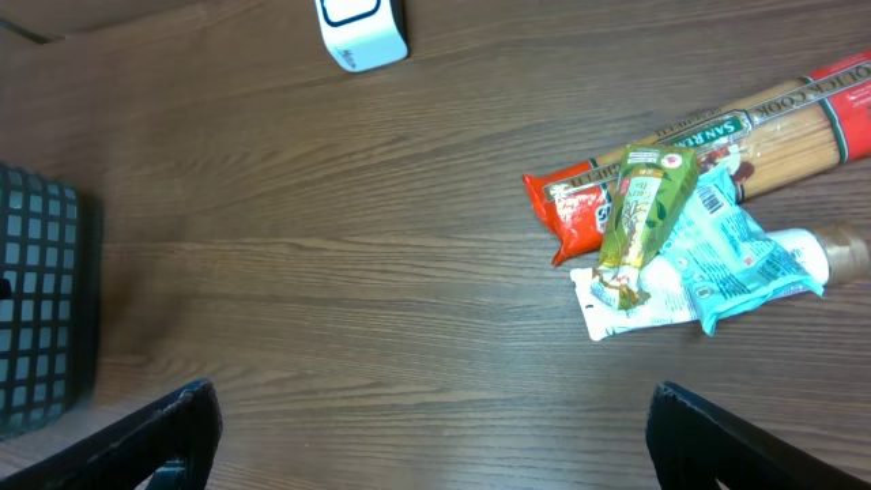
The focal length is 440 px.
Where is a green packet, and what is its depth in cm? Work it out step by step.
Position in the image: (658, 177)
Edge pixels: (624, 309), (665, 146)
Size in pixels = √((665 − 624)² + (309 − 146)²) = 168 px
Physical size ≈ 13.4 cm
Distance from the camera = focal length × physical size / size in pixels = 440 × 13.4 / 168 = 35.1 cm
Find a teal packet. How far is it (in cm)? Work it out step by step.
Position in the image: (736, 267)
Edge pixels: (688, 294), (764, 232)
Size in pixels = √((764 − 688)² + (294 − 232)²) = 98 px
Physical size ≈ 7.2 cm
Distance from the camera = focal length × physical size / size in pixels = 440 × 7.2 / 98 = 32.3 cm
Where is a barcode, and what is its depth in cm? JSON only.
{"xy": [709, 195], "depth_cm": 35.6}
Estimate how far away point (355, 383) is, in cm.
50.2
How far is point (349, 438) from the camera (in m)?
0.496
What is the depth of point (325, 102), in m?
0.570
